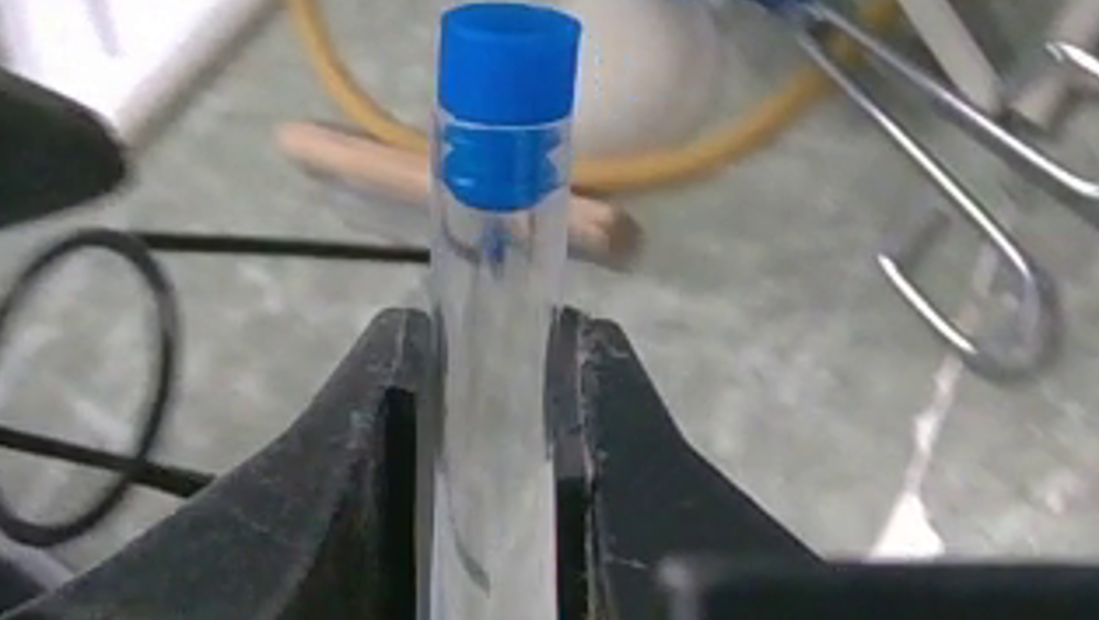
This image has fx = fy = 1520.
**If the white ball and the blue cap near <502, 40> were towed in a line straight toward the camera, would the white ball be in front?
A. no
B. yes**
A.

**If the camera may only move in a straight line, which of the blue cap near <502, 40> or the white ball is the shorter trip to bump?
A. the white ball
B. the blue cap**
B.

